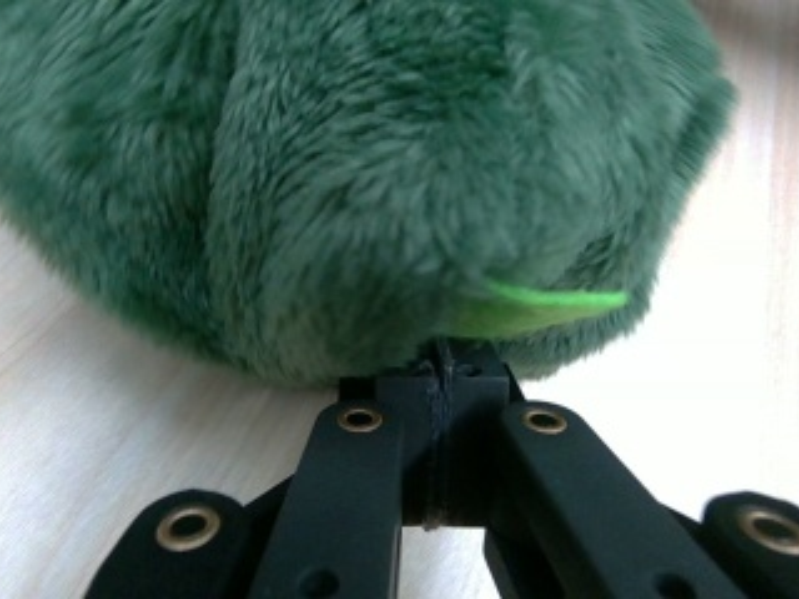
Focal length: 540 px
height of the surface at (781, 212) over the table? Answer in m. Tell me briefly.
It's 0.000 m up.

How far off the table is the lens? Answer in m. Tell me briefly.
The camera is at 0.109 m.

